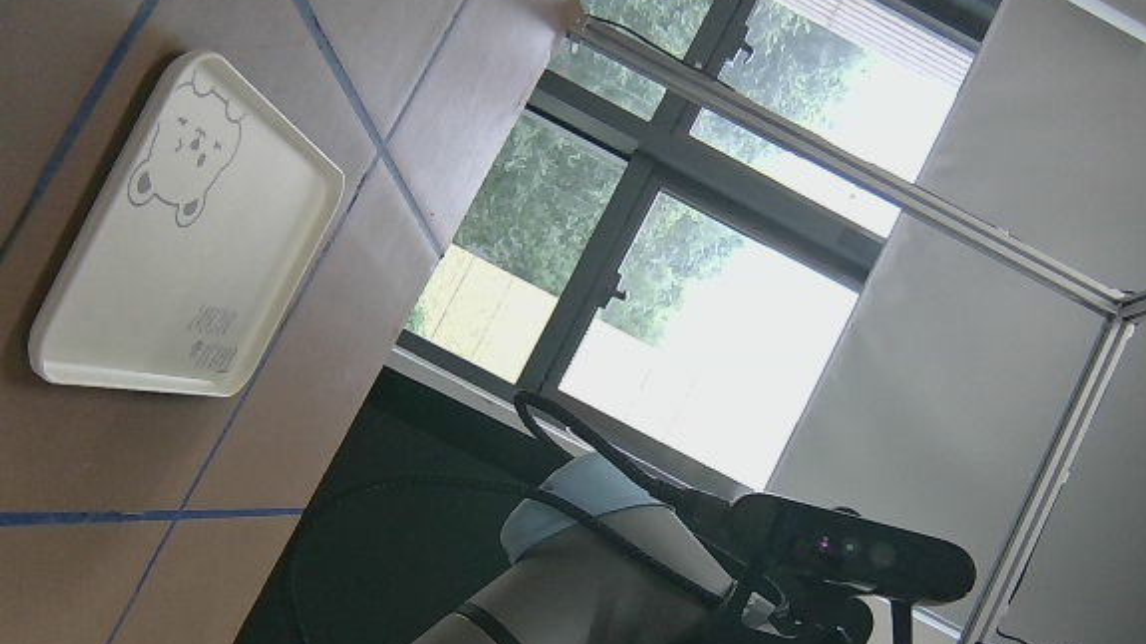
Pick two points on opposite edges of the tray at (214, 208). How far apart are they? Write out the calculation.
Actual size ≈ 22.3 cm
Opposite edges: (123, 387), (268, 103)
Size in pixels = √((268 − 123)² + (387 − 103)²) = 319 px
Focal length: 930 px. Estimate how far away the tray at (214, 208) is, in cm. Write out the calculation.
Distance = focal length × actual size ÷ size in pixels = 930 × 22.3 ÷ 319 = 65.0 cm
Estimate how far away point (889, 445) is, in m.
2.538
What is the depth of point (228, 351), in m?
0.791
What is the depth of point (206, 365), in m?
0.762
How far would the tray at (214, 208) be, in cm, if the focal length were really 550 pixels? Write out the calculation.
Distance = focal length × actual size ÷ size in pixels = 550 × 22.3 ÷ 319 = 38.4 cm
